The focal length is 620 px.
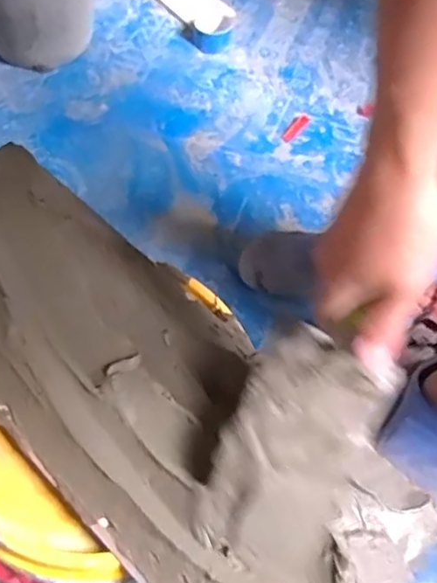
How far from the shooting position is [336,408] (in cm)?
49.7

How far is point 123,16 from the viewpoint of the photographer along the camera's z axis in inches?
54.07

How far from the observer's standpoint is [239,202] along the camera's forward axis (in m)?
1.14

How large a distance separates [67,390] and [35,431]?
0.04 metres

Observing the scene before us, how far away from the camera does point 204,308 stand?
2.004 feet

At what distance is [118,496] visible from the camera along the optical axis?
1.661 feet

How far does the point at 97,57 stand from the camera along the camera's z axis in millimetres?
1291

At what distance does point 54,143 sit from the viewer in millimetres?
1158

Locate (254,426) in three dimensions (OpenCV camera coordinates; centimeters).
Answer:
(2.5, 10.5, 49.2)

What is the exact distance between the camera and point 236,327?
610 millimetres

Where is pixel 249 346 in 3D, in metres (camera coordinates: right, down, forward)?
(0.026, 0.052, 0.596)

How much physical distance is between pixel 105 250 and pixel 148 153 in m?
0.60

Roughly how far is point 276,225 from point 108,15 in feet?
2.15

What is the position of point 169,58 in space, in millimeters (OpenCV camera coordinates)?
(-110, -501, 1321)

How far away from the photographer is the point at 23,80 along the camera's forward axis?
48.79 inches
